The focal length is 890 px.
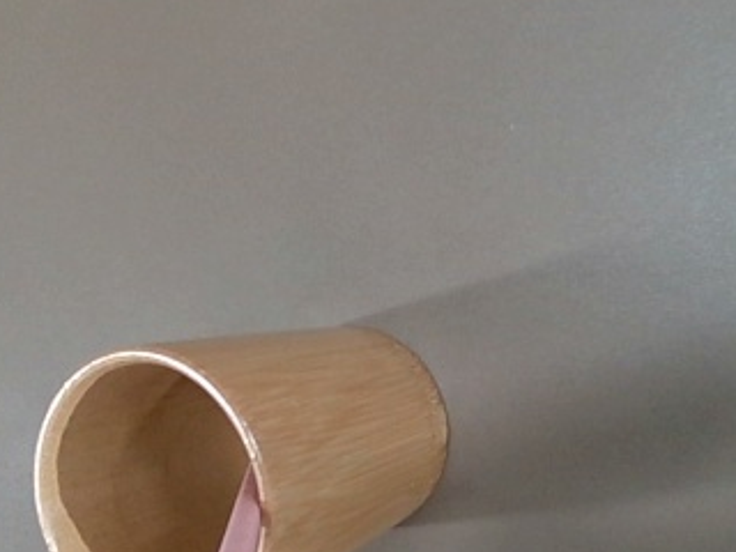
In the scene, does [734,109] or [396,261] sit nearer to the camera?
[734,109]

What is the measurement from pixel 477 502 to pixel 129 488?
128 mm

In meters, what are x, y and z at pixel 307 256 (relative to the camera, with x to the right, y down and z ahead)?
(-0.025, -0.008, 0.359)

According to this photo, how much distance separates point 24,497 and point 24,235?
0.129 metres

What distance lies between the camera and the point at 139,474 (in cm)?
29.2

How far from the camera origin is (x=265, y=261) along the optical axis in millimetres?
367

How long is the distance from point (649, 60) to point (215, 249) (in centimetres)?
18.3

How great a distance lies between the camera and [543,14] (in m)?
0.323

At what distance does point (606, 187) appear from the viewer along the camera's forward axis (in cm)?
31.4

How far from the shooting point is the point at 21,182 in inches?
16.59

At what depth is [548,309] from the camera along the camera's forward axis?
0.321 m

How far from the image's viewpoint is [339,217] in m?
0.354

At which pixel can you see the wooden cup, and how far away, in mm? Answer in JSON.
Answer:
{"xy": [279, 465], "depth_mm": 229}

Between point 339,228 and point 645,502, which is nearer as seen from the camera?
point 645,502

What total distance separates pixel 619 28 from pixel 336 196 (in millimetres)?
118

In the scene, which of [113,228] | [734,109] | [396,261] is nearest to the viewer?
[734,109]

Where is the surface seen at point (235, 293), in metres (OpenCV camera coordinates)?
(-0.056, 0.007, 0.372)

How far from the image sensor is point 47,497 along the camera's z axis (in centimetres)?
25.5
